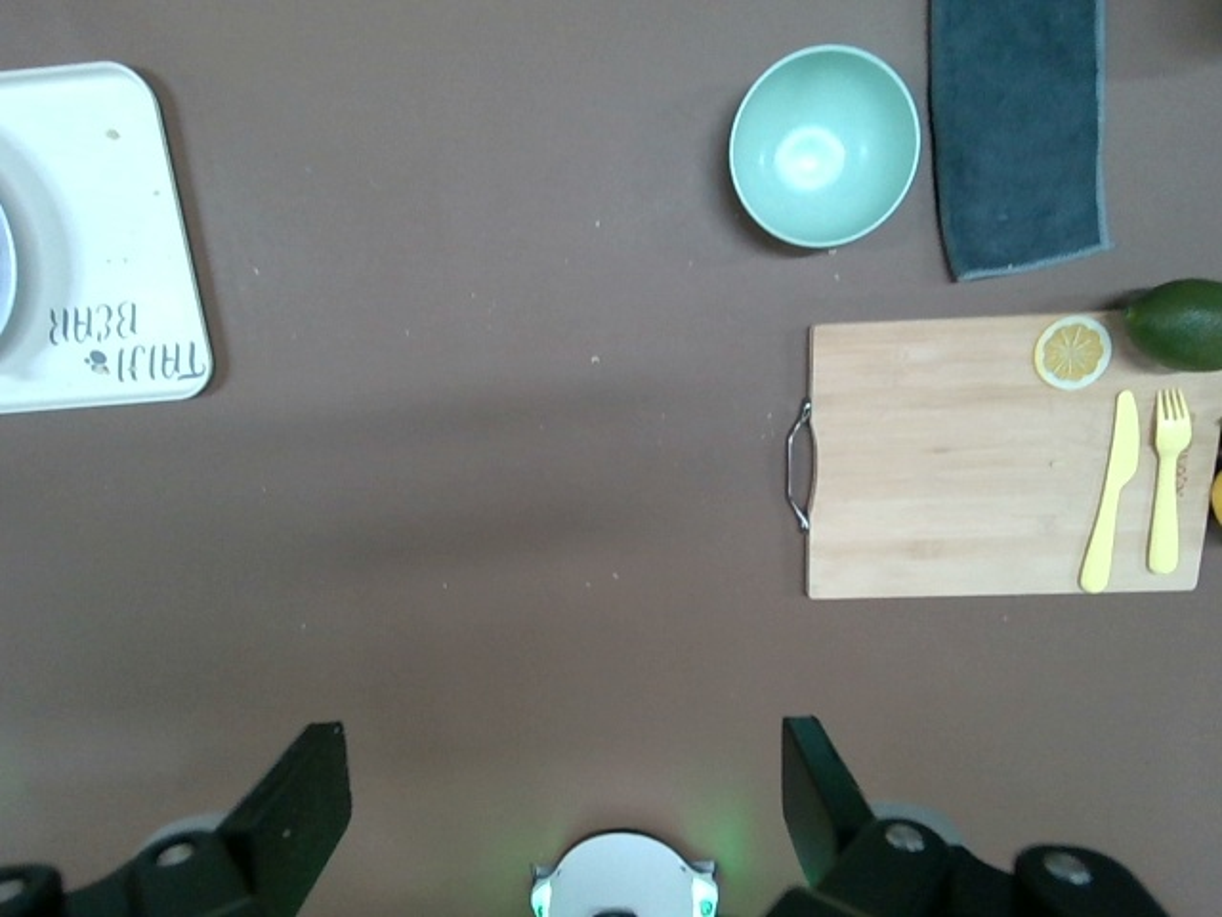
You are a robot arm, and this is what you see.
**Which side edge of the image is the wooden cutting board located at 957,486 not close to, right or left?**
left

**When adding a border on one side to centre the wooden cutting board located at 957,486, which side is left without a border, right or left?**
left

